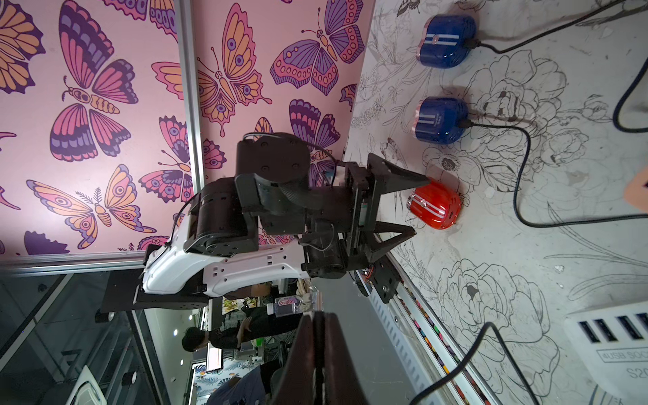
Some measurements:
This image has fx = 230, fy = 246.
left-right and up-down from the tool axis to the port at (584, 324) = 0.219m to the right, then 0.083m down
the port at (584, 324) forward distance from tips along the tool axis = 0.065m
